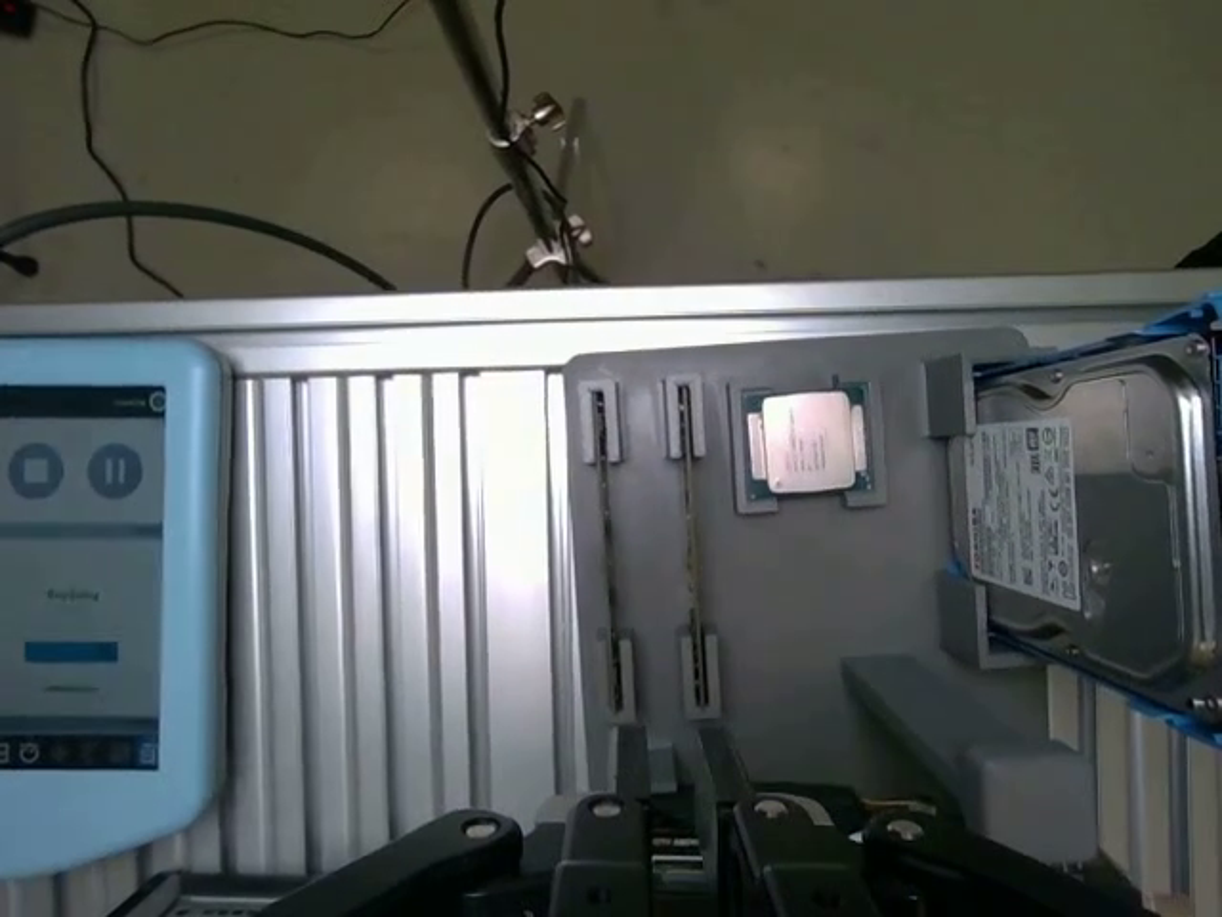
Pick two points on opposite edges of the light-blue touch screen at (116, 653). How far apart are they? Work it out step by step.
Real span ~ 21.8 cm
Endpoints: (116, 339), (116, 854)
Span in pixels = 854 - 339 = 515 px
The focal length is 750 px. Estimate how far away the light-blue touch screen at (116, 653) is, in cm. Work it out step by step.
Depth = focal length * real span / span in pixels = 750 * 21.8 / 515 = 31.7 cm
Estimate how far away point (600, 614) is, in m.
0.332
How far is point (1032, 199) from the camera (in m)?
1.198
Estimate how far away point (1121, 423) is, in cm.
21.1
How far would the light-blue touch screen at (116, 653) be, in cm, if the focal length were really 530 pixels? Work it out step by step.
Depth = focal length * real span / span in pixels = 530 * 21.8 / 515 = 22.4 cm
